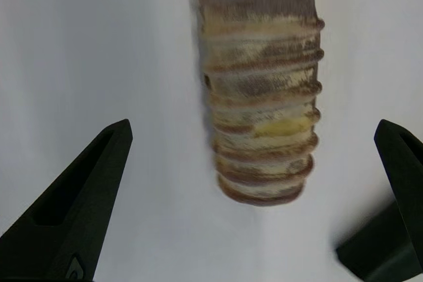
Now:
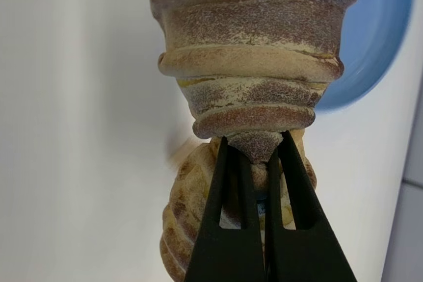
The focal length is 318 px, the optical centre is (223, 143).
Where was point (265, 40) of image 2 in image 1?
moved
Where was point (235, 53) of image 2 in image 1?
moved
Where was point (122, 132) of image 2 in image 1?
out of view
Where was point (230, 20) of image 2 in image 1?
moved
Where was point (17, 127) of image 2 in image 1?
out of view
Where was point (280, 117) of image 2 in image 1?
moved
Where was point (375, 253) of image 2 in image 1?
out of view
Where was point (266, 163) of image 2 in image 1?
moved
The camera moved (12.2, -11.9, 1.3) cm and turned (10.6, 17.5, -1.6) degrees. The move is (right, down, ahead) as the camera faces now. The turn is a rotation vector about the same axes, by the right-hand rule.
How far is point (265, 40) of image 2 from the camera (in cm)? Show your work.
Match in image 1: it moved, so can't triangulate
Estimated depth ≈ 10.0 cm
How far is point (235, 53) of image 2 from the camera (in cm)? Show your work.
Match in image 1: it moved, so can't triangulate
Estimated depth ≈ 9.9 cm
